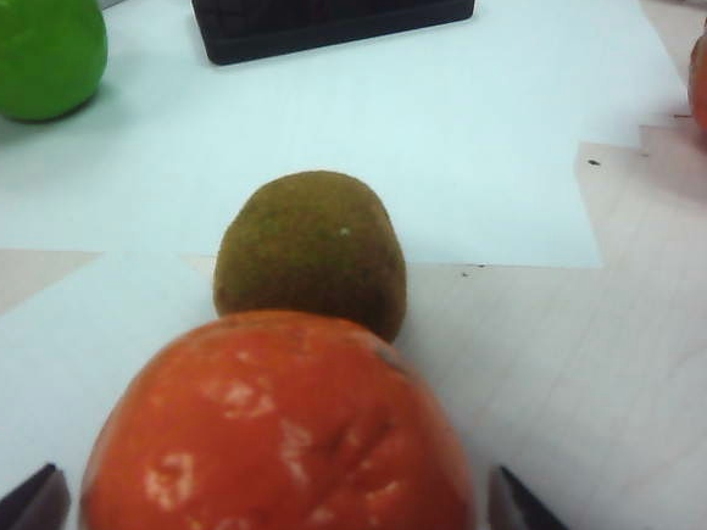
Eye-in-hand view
By how much, and which way, is the kiwi off to the side of the gripper? Answer in cm. Number only. Positive means right.

0.5

How far are the gripper fingertips from the flat black slab? Answer in cm. Number only.

31.0

fingertips—the orange-red fruit distance? Answer in cm. Number only.

1.7

How much more forward travel do the fingers need to be level with the kiwi? Answer in cm. Number only.

6.3

State the up/down offset of the kiwi from the gripper's pointing line in the gripper frame. Answer in cm. Number only. Use signs: + is up.

0.8

